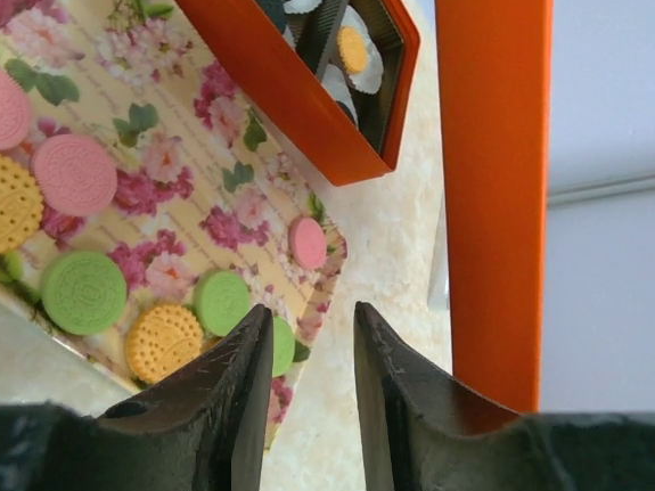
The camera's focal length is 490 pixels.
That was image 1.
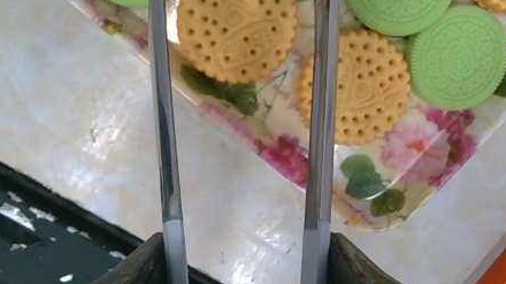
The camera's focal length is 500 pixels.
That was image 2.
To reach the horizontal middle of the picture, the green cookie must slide left.
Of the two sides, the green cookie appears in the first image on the left.
